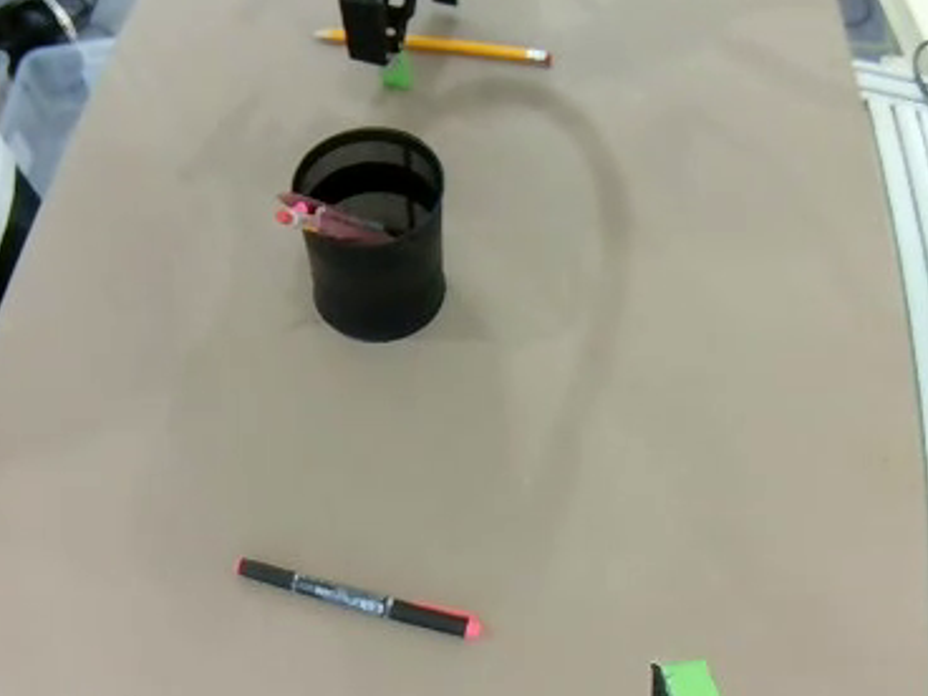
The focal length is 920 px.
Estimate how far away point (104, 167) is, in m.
0.623
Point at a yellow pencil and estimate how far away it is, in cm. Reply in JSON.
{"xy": [429, 44], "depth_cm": 64.4}
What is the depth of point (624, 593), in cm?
48.1
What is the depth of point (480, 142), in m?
0.609
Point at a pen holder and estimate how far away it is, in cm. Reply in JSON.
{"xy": [379, 175], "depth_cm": 51.1}
